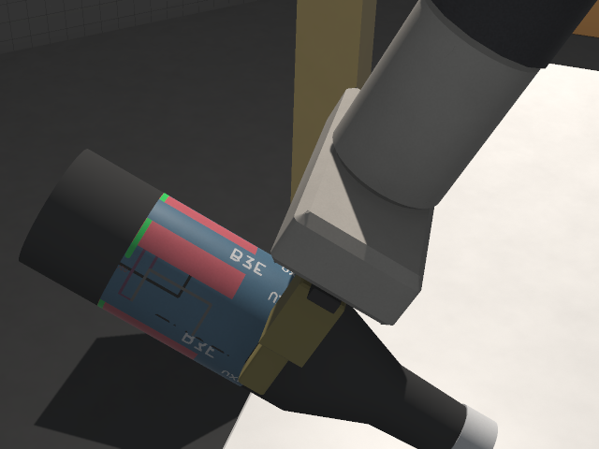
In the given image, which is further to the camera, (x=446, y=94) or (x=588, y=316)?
(x=588, y=316)

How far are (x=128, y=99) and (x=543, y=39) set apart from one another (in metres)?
2.44

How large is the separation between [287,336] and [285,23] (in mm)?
2860

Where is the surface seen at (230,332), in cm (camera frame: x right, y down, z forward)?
(-3.0, 4.7, 42.3)

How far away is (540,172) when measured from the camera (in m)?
1.04

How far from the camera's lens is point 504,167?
3.442 feet

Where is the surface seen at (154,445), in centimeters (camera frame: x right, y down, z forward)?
(-25.0, 38.3, 167.8)

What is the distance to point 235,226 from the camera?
2.22m

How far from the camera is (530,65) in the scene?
34.7 centimetres

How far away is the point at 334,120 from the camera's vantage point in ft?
1.39

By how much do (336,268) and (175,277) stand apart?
0.309 feet

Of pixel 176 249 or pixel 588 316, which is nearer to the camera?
pixel 176 249

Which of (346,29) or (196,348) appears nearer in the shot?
(196,348)

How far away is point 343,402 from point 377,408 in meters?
0.02

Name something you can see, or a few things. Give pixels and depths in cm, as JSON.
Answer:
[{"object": "bottle", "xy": [226, 305], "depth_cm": 42.1}]

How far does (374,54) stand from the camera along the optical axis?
2.99 m

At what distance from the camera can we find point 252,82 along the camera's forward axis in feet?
9.21

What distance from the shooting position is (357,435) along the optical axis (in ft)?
2.39
